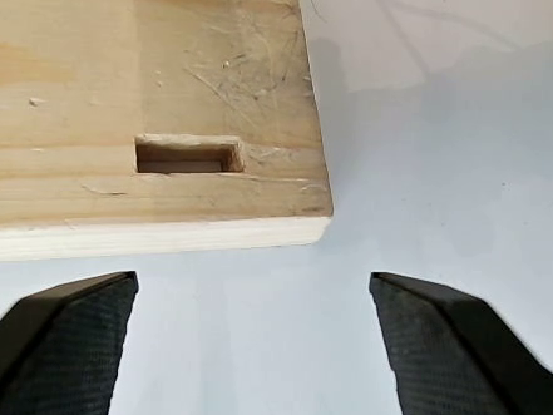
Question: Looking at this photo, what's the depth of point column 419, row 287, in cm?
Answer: roughly 8.3 centimeters

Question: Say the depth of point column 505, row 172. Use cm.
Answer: roughly 19.5 centimeters

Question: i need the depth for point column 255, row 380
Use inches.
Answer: roughly 5.2 inches

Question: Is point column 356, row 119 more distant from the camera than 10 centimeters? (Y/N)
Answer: Y

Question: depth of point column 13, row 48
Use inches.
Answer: roughly 5.1 inches

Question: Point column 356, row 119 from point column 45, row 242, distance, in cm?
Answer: roughly 13.9 centimeters

